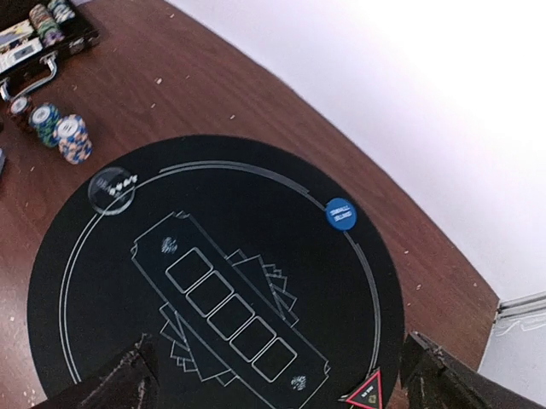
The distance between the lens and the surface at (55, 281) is twenty-five centimetres.
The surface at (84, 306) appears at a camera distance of twenty-six centimetres.
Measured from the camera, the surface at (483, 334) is forty centimetres away.
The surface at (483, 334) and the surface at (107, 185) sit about sixty-five centimetres from each other.
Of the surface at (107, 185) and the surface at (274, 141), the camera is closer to the surface at (107, 185).
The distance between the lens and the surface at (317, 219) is thirty-nine centimetres.
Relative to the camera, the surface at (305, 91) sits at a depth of forty-eight centimetres.
